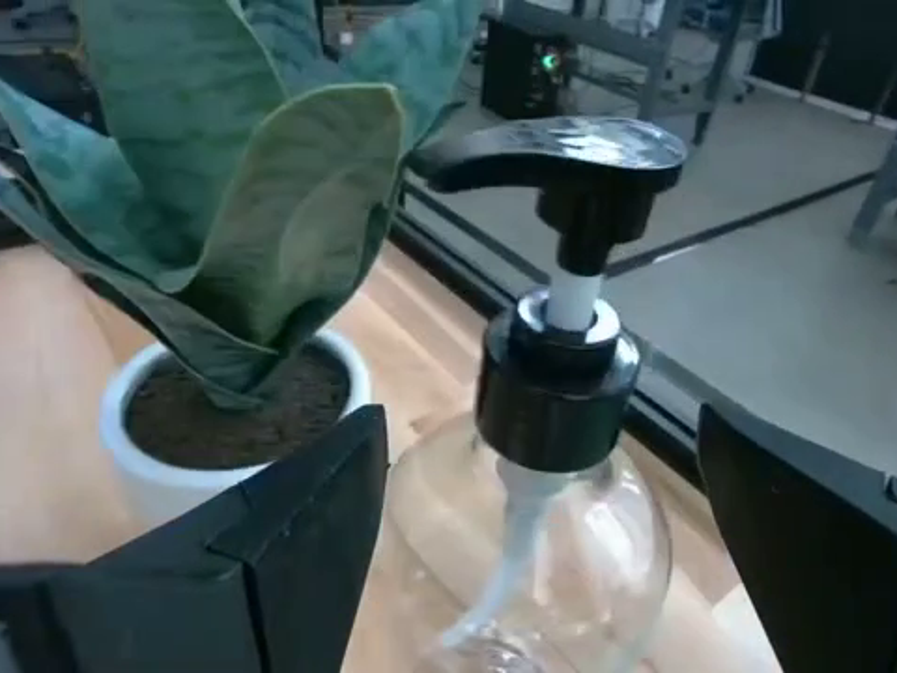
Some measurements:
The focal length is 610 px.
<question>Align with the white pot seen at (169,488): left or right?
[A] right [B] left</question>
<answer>[B] left</answer>
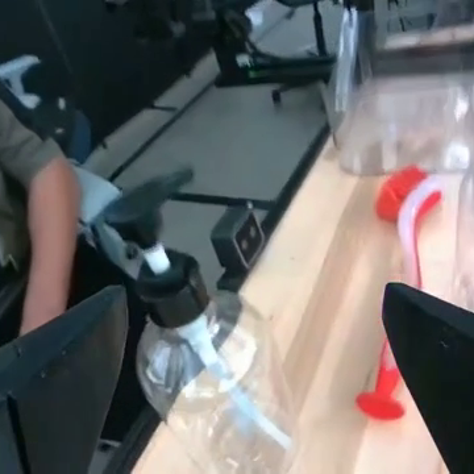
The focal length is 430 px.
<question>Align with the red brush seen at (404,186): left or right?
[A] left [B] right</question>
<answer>[B] right</answer>
